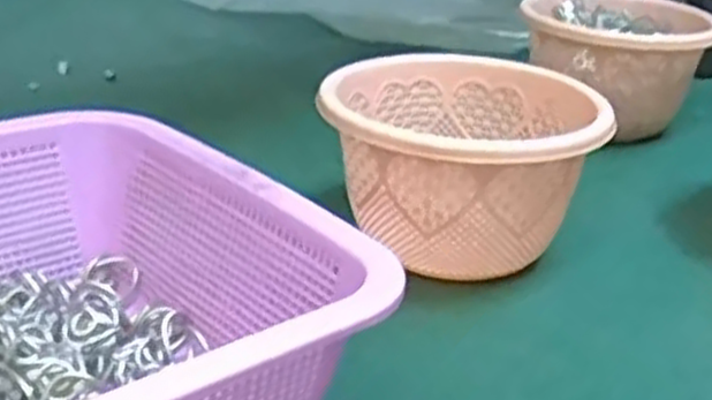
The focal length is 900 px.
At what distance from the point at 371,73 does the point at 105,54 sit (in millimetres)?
337

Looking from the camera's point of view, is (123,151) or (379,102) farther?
(379,102)

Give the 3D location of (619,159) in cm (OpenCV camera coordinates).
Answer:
(18.8, -2.9, 63.2)

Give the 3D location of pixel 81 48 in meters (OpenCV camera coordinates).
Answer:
(-0.224, -0.123, 0.769)

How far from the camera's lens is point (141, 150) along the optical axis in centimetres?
41.4

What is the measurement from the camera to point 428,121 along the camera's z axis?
0.527 m

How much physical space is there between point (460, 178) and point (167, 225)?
0.434ft

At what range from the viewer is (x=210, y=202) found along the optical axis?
1.254ft

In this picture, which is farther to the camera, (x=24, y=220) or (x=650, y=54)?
(x=650, y=54)

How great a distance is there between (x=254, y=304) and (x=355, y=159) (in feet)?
0.368

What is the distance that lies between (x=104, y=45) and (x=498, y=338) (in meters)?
0.496

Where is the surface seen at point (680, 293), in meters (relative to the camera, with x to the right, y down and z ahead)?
(0.170, 0.049, 0.456)

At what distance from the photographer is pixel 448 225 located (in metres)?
0.429

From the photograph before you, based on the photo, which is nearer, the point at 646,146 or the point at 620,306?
the point at 620,306

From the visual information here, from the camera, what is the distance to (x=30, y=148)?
410 mm

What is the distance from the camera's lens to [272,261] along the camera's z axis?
1.155 feet

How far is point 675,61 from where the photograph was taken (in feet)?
2.010

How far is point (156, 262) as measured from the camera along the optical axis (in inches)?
16.16

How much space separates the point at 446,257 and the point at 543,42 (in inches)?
10.16

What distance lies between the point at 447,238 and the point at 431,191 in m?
0.028

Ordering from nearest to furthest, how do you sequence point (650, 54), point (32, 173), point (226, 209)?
point (226, 209)
point (32, 173)
point (650, 54)

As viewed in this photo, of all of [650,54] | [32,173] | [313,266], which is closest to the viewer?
[313,266]

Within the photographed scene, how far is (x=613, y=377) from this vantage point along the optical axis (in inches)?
15.22
